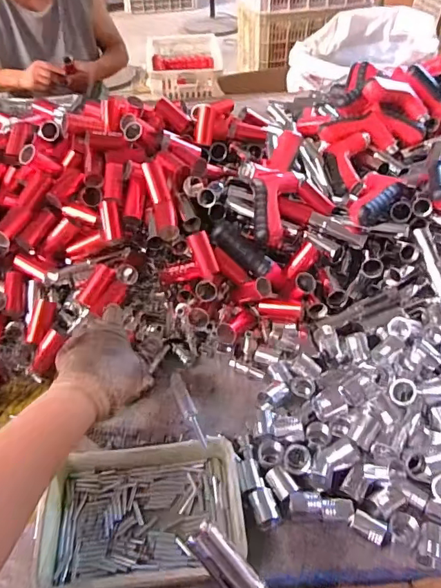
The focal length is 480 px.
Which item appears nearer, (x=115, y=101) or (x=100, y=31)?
(x=115, y=101)

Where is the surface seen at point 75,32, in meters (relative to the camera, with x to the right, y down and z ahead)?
(-0.450, -0.813, 1.482)

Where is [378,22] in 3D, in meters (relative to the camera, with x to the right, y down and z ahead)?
(0.489, -0.841, 1.477)

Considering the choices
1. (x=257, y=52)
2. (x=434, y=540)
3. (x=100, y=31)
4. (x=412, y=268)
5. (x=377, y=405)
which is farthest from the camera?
(x=257, y=52)

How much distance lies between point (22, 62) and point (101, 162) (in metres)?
1.023

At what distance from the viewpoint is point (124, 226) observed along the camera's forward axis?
28.90 inches

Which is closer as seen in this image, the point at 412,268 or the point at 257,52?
the point at 412,268

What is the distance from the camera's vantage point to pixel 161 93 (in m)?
2.352

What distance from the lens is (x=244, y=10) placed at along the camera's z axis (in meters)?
2.095

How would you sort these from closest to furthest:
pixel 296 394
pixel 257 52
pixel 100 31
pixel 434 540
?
pixel 434 540
pixel 296 394
pixel 100 31
pixel 257 52

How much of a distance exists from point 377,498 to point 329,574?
0.090 metres

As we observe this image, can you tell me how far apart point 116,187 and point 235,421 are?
15.71 inches

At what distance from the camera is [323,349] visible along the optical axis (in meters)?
0.654

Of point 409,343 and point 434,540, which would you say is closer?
point 434,540

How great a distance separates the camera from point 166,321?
0.704 metres

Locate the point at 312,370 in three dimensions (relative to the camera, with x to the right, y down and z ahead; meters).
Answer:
(0.119, 0.099, 0.630)

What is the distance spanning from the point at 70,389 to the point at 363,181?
1.873 ft

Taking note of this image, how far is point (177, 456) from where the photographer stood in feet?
1.878

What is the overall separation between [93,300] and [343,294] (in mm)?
357

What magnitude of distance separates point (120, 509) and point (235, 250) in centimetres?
36.5

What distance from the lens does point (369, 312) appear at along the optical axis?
70.3 centimetres

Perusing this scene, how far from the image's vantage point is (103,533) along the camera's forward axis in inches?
20.41

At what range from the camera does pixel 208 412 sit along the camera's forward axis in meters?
0.620
